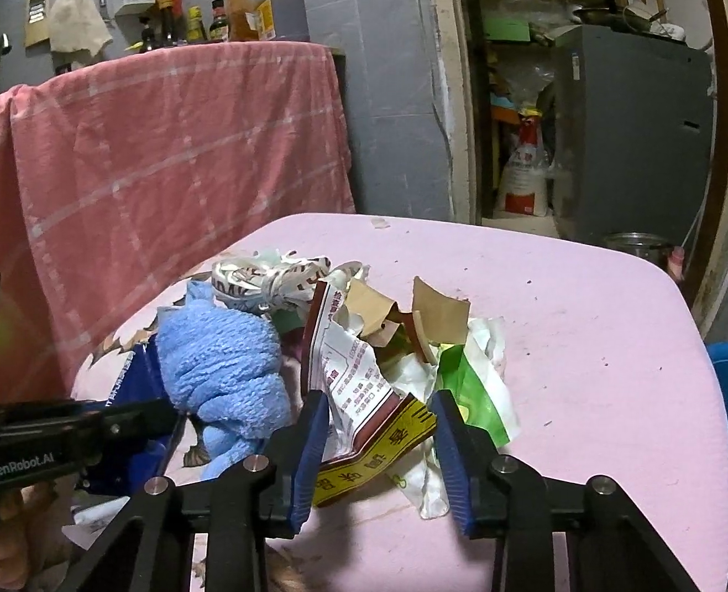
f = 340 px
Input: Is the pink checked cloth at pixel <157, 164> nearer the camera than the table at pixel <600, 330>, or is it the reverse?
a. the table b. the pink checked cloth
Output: a
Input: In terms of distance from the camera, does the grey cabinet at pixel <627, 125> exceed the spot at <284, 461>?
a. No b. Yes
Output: b
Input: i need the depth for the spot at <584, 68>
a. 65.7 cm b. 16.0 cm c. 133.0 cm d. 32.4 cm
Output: a
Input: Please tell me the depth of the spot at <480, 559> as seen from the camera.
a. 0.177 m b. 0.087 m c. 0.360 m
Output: b
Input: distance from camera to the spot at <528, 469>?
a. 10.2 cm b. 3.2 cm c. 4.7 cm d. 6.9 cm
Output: d
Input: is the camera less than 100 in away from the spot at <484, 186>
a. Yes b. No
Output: a
